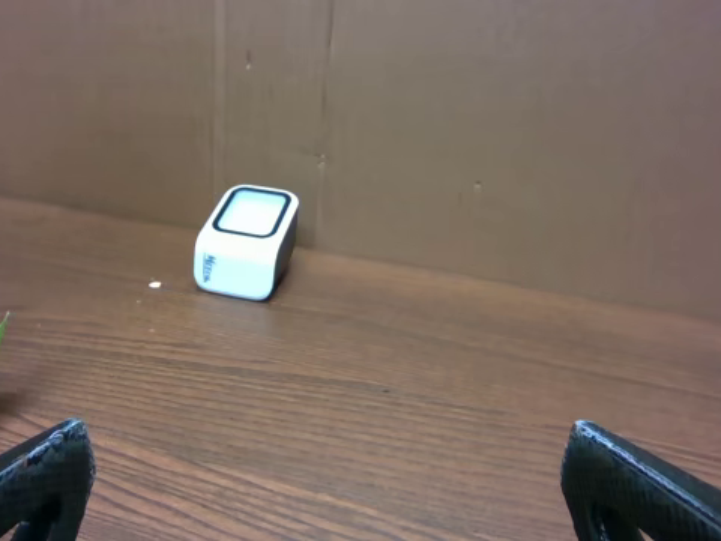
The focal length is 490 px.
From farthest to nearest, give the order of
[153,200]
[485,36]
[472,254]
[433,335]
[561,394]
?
[153,200], [472,254], [485,36], [433,335], [561,394]

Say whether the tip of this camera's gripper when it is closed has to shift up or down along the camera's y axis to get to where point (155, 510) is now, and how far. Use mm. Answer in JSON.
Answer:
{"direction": "down", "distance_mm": 107}

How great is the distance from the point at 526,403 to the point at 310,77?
429 mm

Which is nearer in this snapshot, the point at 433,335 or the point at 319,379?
the point at 319,379

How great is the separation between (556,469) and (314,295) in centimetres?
29.2

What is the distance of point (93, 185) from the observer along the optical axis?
690 mm

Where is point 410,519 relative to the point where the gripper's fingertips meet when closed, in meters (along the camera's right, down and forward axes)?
(0.037, 0.117, 0.204)

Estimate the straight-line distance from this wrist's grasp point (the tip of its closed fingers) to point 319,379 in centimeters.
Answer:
32.2

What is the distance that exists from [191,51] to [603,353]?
58.3cm

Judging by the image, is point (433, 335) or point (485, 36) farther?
point (485, 36)

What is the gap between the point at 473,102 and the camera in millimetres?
562

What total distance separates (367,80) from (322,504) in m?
0.457

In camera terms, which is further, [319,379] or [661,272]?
[661,272]

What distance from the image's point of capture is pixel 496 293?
0.603 meters

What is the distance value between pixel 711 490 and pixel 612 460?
0.046 feet

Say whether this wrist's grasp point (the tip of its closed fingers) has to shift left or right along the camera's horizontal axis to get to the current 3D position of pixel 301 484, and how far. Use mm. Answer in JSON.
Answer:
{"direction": "left", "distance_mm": 31}

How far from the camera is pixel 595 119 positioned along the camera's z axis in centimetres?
54.7

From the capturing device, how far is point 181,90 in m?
0.613

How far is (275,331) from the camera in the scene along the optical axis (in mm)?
469

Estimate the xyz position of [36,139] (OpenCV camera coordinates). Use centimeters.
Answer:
(-47.6, -19.4, 67.8)

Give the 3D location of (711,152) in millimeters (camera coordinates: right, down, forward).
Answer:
(371, -125, 541)

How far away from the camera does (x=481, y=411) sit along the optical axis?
0.401 meters

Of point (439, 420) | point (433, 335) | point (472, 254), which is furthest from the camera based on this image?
point (472, 254)

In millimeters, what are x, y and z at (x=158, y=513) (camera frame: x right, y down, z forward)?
(-119, 142, 277)

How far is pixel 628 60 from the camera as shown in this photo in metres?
0.520

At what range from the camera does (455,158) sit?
1.932 feet

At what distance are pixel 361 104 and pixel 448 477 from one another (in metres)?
0.424
